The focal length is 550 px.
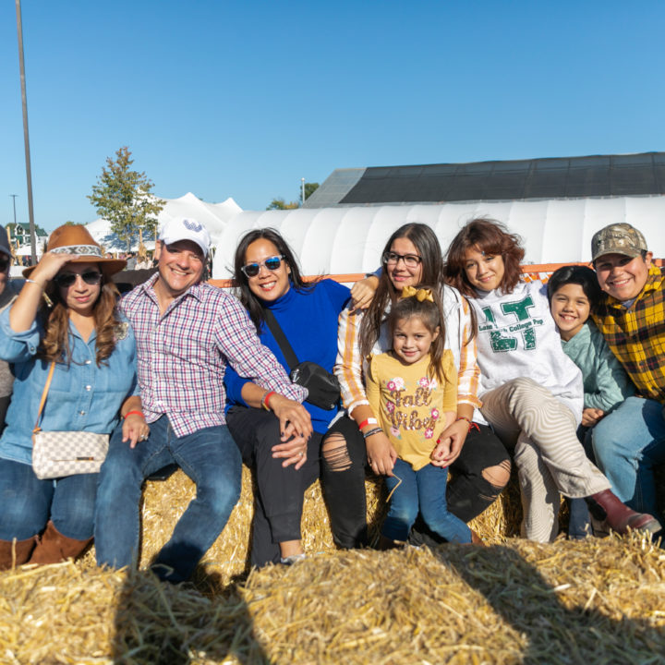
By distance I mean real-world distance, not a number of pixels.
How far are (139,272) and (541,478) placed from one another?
14.4 feet

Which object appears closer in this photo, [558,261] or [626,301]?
[626,301]

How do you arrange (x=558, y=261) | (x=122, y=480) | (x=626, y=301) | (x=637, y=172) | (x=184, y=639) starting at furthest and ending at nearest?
1. (x=637, y=172)
2. (x=558, y=261)
3. (x=626, y=301)
4. (x=122, y=480)
5. (x=184, y=639)

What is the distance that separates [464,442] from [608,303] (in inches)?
49.8

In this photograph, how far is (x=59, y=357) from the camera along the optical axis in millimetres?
2906

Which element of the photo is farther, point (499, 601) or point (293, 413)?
point (293, 413)

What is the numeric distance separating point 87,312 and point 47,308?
0.20 metres

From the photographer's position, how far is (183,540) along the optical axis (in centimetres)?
274

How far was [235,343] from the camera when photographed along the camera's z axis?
3.22m

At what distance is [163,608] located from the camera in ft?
5.93

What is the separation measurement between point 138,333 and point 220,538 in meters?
1.29

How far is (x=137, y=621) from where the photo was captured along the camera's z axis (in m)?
1.75

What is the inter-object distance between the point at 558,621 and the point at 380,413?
1.62 meters

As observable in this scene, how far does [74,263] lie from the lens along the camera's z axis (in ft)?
9.55

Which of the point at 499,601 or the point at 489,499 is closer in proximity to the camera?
the point at 499,601

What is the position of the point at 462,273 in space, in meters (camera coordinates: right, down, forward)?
(0.87, -0.39, 3.70)

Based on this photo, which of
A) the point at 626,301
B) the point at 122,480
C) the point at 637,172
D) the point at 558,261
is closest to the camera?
the point at 122,480

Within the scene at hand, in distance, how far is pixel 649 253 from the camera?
3295 mm

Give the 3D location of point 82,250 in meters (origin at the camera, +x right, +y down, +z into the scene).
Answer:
(-1.33, -0.44, 2.93)

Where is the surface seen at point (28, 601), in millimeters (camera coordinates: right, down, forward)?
(-986, 873, 1779)

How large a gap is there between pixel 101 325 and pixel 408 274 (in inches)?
72.0

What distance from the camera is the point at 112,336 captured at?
3.03 m

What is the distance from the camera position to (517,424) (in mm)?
3215
